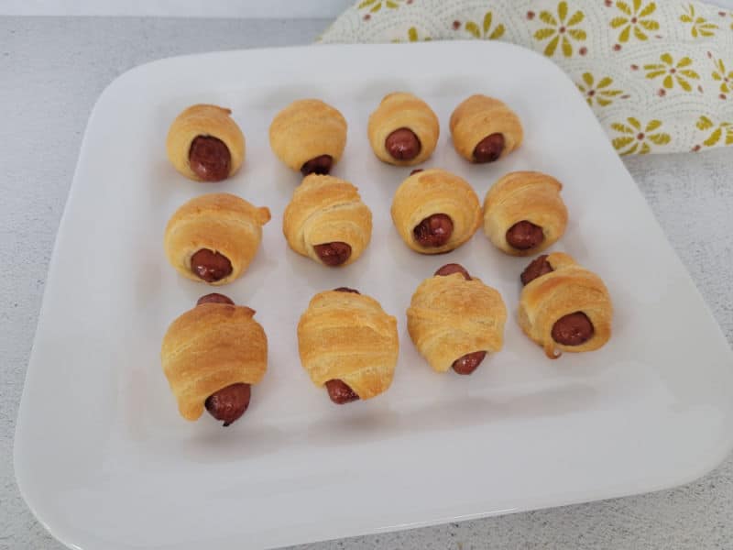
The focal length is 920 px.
1. Depth estimate for the mini sausage near column 229, row 402, please. I need it in metres. Answer in JSON.
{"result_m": 0.330}
2. For this image, determine the depth of the golden brown pastry near column 214, row 358. I need it in metres. Answer in JSON.
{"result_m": 0.329}
3. Tell me how far into the scene the point at column 164, row 437 sits, measured from the camera. I need it in metres. Answer in JSON.
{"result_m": 0.336}
